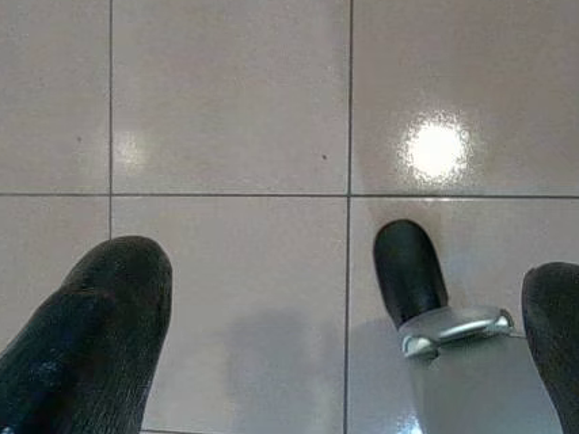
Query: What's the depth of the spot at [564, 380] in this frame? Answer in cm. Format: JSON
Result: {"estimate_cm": 8.6}
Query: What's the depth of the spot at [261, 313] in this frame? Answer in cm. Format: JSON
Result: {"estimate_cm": 67.1}
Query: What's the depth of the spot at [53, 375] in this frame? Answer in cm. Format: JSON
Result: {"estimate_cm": 6.3}
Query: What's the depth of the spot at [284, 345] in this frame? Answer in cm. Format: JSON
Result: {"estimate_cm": 66.5}
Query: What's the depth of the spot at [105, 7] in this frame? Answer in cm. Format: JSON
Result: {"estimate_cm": 69.8}
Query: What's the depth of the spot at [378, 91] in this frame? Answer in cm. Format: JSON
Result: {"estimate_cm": 63.5}
